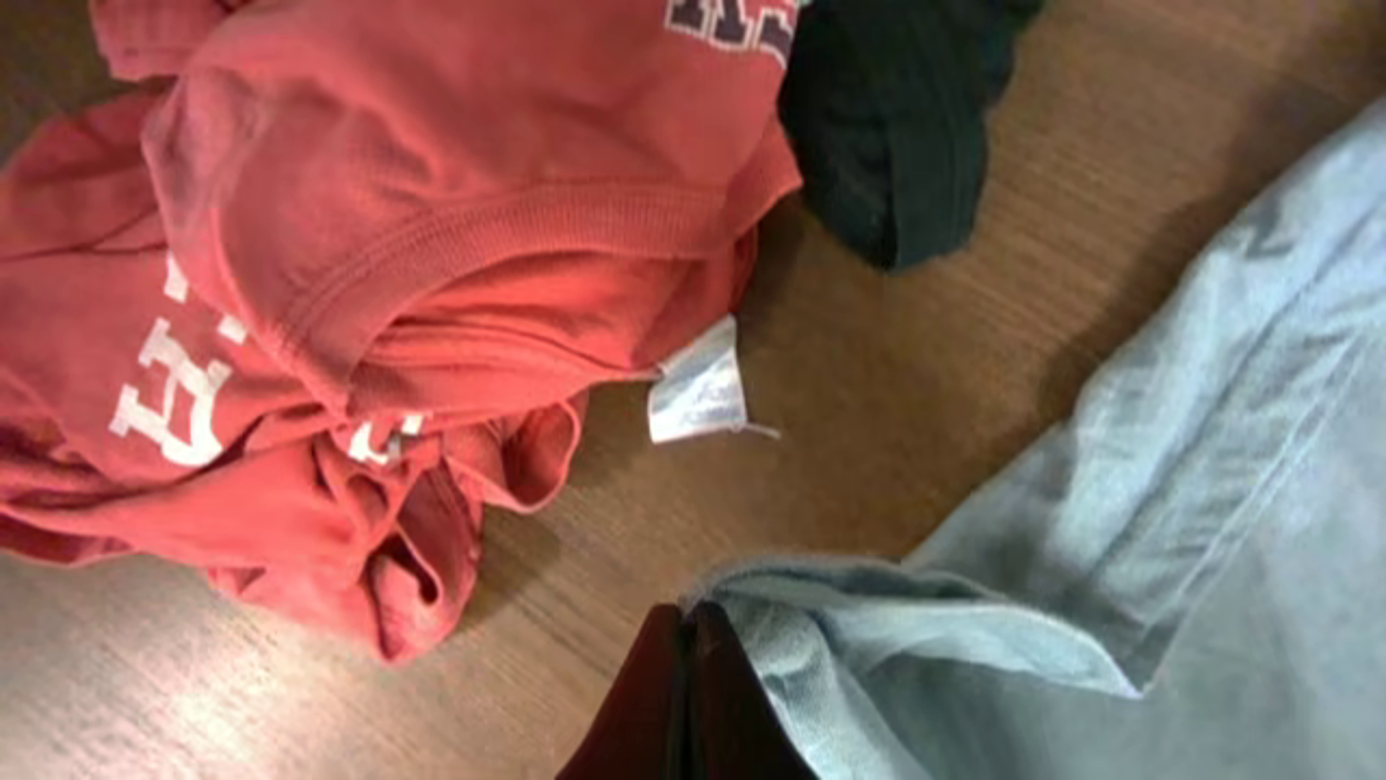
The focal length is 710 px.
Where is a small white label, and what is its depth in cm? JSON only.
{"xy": [696, 397], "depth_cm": 22.8}
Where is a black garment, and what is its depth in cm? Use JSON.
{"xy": [901, 63], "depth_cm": 19.9}
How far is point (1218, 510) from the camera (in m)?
0.197
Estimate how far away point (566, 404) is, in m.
0.216
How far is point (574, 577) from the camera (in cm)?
23.7
